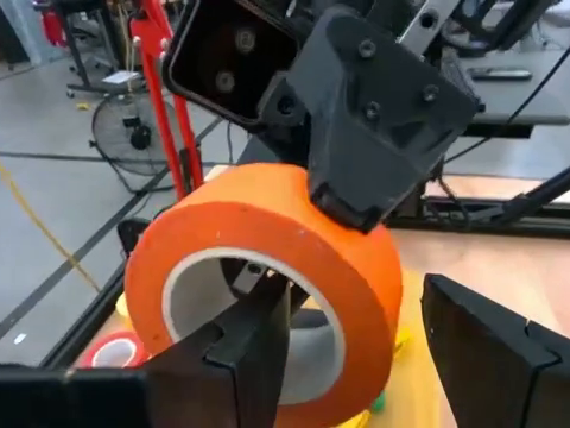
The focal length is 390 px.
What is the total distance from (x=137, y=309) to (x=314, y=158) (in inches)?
2.10

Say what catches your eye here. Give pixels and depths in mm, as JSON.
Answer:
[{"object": "red roll", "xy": [113, 354], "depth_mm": 419}]

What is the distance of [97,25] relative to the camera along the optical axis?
458.5 centimetres

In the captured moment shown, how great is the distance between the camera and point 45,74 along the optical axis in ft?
17.628

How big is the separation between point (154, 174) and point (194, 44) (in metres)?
2.596

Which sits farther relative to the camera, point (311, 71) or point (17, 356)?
point (17, 356)

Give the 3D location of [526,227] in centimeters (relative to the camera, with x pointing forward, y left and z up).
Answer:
(53.3, -35.4, -2.0)

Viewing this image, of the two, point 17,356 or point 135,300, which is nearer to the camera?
point 135,300

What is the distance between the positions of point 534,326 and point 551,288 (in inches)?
19.12

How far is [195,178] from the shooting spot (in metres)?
0.504

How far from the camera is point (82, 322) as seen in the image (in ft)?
1.535

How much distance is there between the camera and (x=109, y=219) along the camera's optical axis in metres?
2.329

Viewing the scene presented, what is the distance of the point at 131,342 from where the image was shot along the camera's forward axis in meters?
0.427

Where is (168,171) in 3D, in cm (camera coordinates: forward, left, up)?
(269.2, 78.9, 28.6)

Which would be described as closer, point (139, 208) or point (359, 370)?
point (359, 370)

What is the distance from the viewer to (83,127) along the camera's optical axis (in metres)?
3.646

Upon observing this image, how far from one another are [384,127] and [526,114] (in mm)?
808

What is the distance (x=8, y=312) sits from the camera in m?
1.758
